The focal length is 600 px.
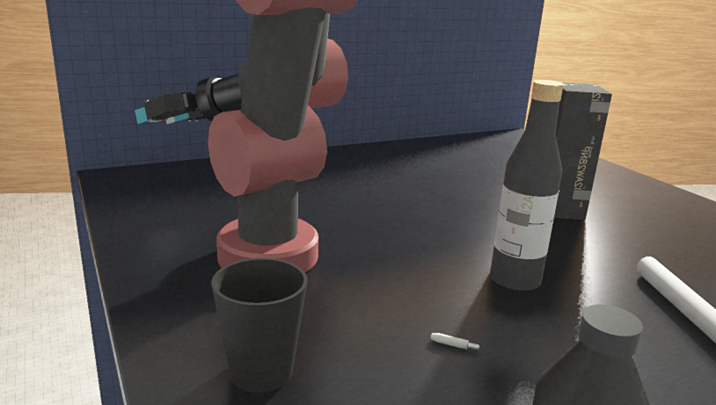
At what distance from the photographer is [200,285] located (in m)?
0.655

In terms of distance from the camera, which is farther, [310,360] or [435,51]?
[435,51]

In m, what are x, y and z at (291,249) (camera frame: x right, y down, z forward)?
(-0.074, 0.052, 0.670)

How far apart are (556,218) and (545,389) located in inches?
23.25

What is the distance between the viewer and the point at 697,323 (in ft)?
2.015

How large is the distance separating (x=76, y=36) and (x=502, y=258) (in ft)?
2.310

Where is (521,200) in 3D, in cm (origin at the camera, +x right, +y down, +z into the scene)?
(17.6, -0.2, 64.3)

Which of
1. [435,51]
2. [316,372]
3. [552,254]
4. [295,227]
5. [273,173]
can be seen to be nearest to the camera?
[316,372]

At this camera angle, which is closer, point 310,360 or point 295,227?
point 310,360

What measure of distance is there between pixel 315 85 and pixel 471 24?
0.587m

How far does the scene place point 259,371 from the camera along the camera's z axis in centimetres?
48.7

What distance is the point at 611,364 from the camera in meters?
0.309

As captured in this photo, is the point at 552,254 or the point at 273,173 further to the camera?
the point at 552,254

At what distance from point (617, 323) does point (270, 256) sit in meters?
0.414

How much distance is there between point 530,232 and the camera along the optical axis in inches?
25.69

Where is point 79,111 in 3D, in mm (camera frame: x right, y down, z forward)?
(-438, -144, 940)

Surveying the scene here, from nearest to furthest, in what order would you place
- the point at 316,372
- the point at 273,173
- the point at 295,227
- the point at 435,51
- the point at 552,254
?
the point at 316,372
the point at 273,173
the point at 295,227
the point at 552,254
the point at 435,51

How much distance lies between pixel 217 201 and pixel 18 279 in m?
1.679

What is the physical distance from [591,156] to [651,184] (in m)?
0.281

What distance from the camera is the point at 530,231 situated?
65.2 cm

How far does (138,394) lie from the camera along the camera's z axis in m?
0.489

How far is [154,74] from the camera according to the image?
971 mm

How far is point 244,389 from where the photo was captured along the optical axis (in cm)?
49.9
